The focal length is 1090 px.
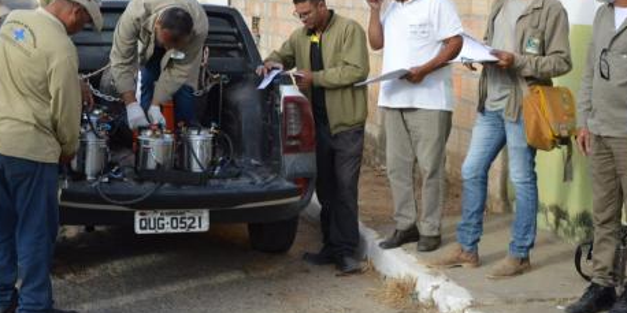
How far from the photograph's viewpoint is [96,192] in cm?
614

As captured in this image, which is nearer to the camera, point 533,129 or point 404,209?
point 533,129

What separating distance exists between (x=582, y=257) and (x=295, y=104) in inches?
78.5

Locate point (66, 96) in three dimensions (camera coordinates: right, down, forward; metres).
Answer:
(-1.25, -0.30, 5.54)

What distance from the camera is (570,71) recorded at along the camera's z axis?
21.1 feet

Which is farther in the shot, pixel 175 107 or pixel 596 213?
pixel 175 107

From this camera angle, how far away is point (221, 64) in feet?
24.8

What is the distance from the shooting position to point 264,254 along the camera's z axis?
756cm

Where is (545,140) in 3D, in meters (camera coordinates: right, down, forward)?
(1.26, -0.09, 5.87)

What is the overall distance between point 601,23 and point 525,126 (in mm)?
818

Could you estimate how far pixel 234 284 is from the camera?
6.78 metres

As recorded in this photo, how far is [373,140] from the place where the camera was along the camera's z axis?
11.4m

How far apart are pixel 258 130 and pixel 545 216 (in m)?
2.13

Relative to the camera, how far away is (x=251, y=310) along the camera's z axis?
20.4 ft

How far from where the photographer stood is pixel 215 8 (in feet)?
25.8

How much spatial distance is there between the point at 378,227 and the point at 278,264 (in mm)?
875

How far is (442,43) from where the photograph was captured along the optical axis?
21.6 feet

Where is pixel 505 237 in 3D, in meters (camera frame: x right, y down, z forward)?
(1.31, 0.55, 7.40)

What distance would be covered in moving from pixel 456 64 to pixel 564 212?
6.70 feet

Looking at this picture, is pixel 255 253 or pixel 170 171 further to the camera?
pixel 255 253

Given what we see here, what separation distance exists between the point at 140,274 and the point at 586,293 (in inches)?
112
